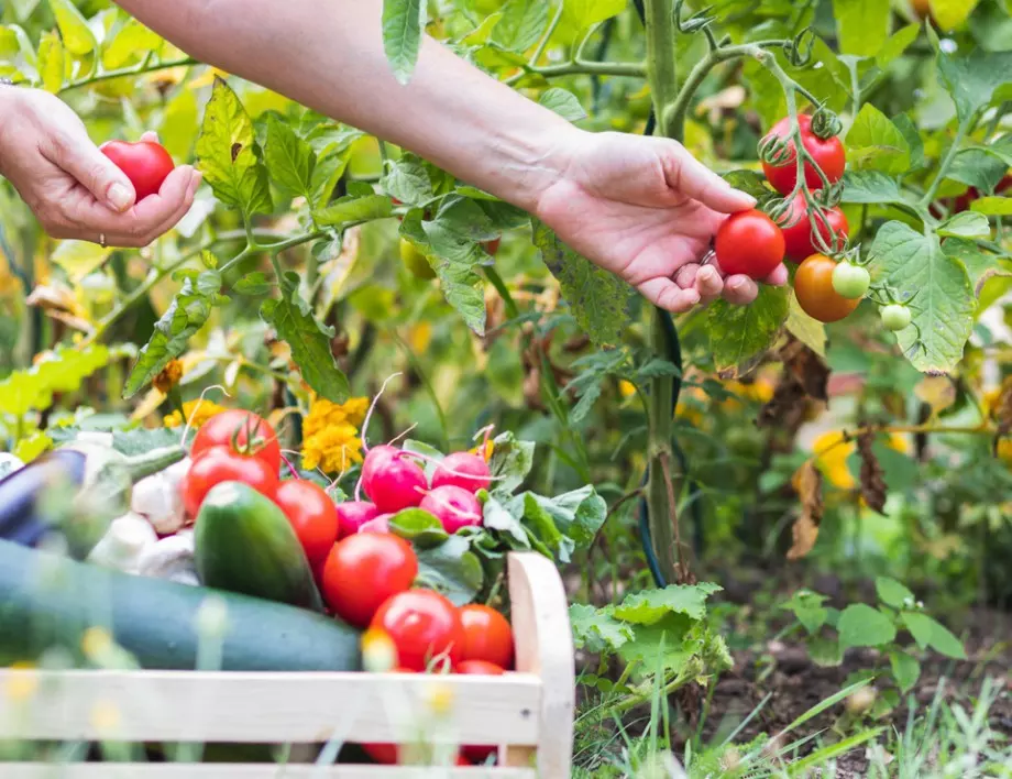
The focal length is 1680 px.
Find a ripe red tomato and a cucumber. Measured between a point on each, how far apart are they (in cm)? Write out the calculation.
Ripe red tomato: at (224, 472), depth ≈ 90.5 cm
Cucumber: at (252, 548), depth ≈ 85.6 cm
Offset in the image plane ≈ 4.3 cm
Depth offset = 90.5 - 85.6 = 4.9 cm
Total distance = sqrt(offset in the image plane^2 + depth offset^2) = sqrt(4.3^2 + 4.9^2) = 6.5 cm
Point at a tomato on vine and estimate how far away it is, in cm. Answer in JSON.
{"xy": [815, 149], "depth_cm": 99.8}
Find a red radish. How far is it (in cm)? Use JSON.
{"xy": [393, 479], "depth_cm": 97.6}
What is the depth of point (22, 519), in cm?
89.9
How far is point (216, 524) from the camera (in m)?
0.852
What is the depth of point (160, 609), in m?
0.845
